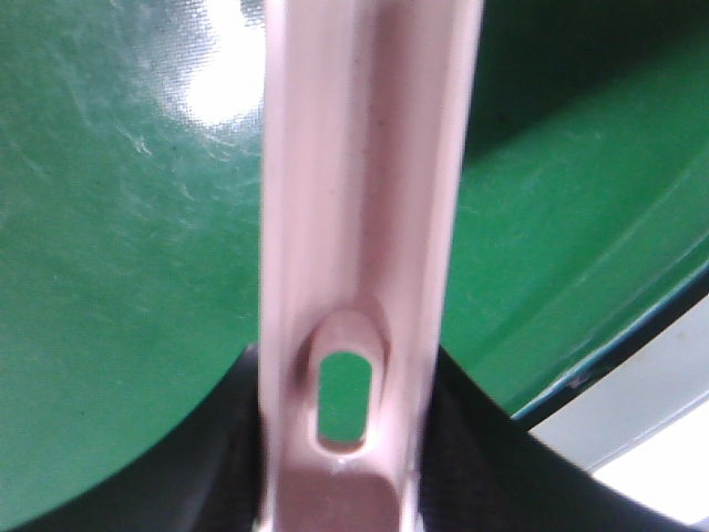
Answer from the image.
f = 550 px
The 3D distance between the spot at column 249, row 200 and the spot at column 32, row 44 comes to 3 inches.
The depth at the spot at column 249, row 200 is 7 inches.
Comparing the spot at column 294, row 395 and the spot at column 74, row 314, the smaller distance from the camera belongs to the spot at column 294, row 395.
The z-distance from the camera to the spot at column 386, row 65 is 4 inches.
The distance separating the spot at column 386, row 65 and the spot at column 249, row 315 is roughly 5 inches.
Comparing how far the spot at column 249, row 315 and the spot at column 32, row 44 are from the camera, the nearer is the spot at column 32, row 44.
The distance between the lens and the spot at column 71, row 365 is 10 inches.
